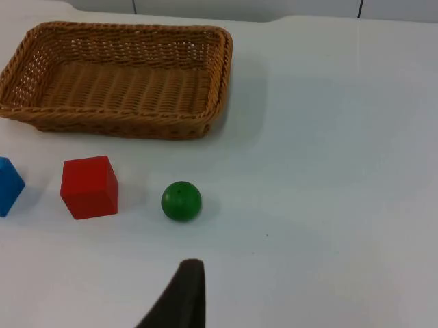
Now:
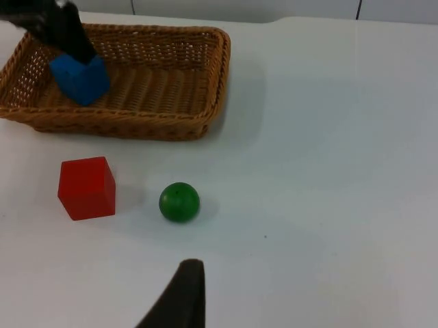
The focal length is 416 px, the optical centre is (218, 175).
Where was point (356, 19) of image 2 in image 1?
[358, 18]
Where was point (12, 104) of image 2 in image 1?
[15, 103]
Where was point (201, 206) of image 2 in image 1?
[203, 205]
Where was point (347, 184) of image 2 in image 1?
[348, 183]
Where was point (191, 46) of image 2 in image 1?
[193, 45]
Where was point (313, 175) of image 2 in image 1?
[314, 174]
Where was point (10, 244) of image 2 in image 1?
[13, 243]
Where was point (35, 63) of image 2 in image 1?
[37, 62]
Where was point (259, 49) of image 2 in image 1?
[260, 48]
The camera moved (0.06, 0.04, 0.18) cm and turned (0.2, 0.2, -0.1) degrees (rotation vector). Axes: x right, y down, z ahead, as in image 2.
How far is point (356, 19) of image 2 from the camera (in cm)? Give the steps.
Match in image 1: (358, 18)
Lens distortion: small
With the camera's turn undone = (358, 18) rotated by (-0.2, -0.2, 0.1) degrees = (356, 20)
Shift in y = 20 - 19 = 1 px, too small to triangulate
Estimated depth ≈ 70.8 cm
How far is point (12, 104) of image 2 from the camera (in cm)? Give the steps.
Match in image 1: (15, 103)
Lens distortion: small
With the camera's turn undone = (15, 103) rotated by (-0.2, -0.2, 0.1) degrees = (13, 104)
Shift in x = 13 - 12 = 1 px, too small to triangulate
Estimated depth ≈ 54.5 cm
